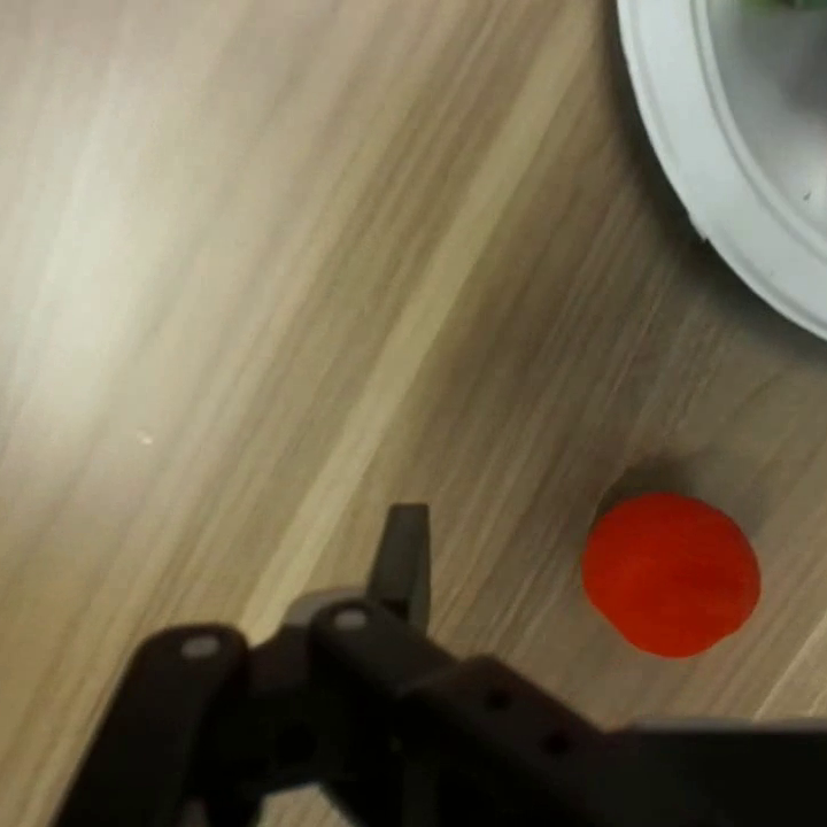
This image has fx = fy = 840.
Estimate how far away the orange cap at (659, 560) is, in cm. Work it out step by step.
Physical span ~ 4.3 cm
Edge pixels: (611, 509), (730, 633)
Span in the image = sqrt((730 - 611)**2 + (633 - 509)**2) = 172 px
Distance = focal length * physical span / span in the image = 840 * 4.3 / 172 = 21.0 cm
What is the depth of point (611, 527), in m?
0.22
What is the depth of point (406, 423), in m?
0.23
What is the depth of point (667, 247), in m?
0.23
